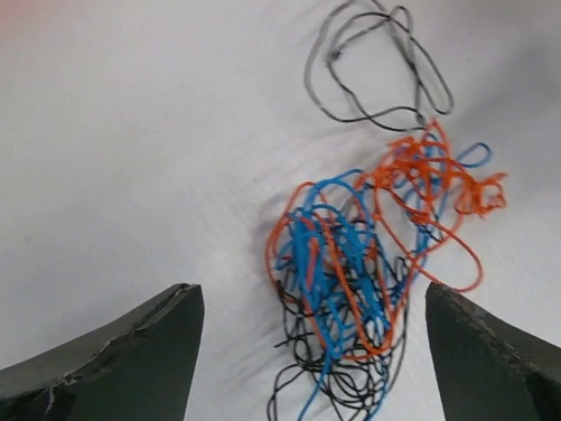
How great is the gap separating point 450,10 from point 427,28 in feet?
0.07

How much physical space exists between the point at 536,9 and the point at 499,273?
165mm

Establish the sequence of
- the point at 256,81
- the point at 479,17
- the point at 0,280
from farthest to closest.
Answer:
the point at 479,17 > the point at 256,81 > the point at 0,280

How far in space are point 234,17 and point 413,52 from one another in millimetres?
100

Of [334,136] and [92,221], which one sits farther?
[334,136]

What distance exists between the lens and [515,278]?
27.6 centimetres

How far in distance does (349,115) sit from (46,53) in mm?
148

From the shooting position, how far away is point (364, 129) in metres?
0.26

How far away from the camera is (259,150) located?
250 mm

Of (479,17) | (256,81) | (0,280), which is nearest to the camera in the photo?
(0,280)

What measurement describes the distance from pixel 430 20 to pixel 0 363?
0.28m

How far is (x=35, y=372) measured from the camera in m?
0.08

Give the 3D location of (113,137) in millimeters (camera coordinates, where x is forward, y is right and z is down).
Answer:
(235, -77, -34)

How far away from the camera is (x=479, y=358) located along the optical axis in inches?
3.81

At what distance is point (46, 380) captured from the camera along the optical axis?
0.08 metres

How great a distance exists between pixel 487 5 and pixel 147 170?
219 mm

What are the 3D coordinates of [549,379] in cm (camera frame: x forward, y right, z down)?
(7.3, 4.3, 2.7)

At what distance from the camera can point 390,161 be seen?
0.26 metres

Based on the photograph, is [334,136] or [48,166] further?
[334,136]

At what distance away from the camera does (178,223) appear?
0.24 meters

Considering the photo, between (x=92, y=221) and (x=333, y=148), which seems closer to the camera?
(x=92, y=221)

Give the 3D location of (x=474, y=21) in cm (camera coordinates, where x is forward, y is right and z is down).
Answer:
(28.3, 11.4, -11.1)

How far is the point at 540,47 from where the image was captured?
29.2 centimetres
